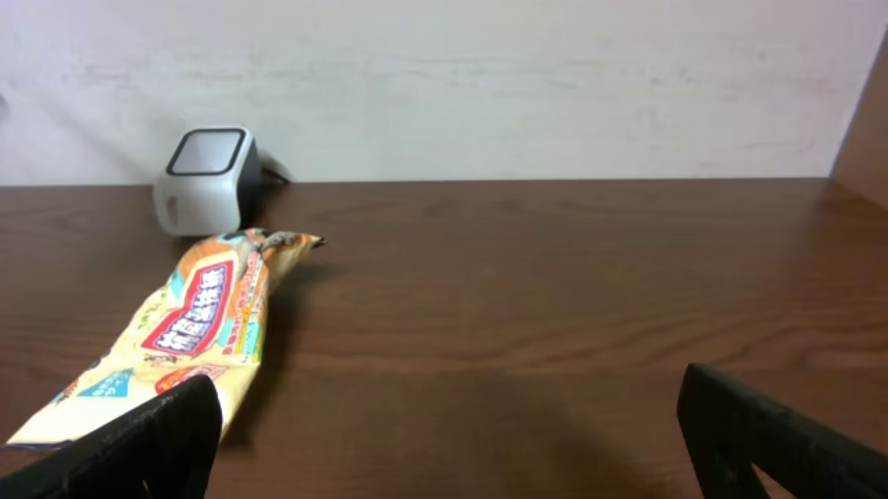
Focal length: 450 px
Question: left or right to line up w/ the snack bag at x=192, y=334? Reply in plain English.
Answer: Relative to my fingers, the snack bag at x=192, y=334 is on my left.

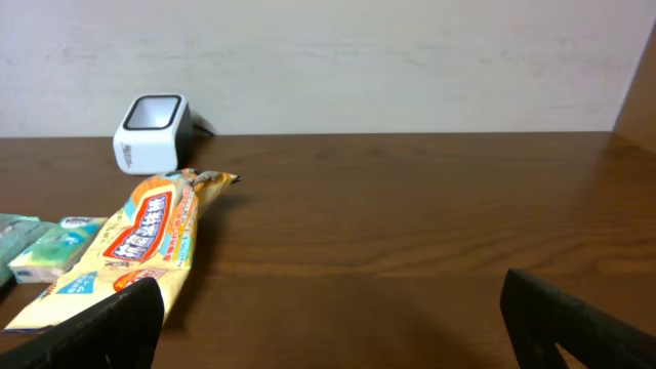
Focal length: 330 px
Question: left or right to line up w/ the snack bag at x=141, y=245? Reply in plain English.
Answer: Relative to my fingers, the snack bag at x=141, y=245 is on my left.

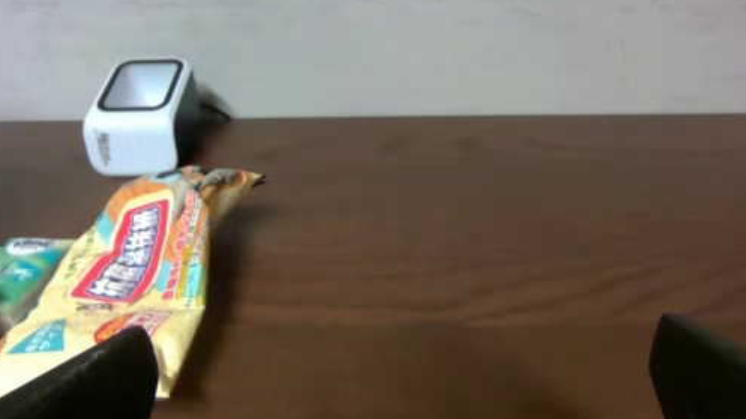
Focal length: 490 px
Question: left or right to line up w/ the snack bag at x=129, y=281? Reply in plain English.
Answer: Relative to my fingers, the snack bag at x=129, y=281 is on my left.

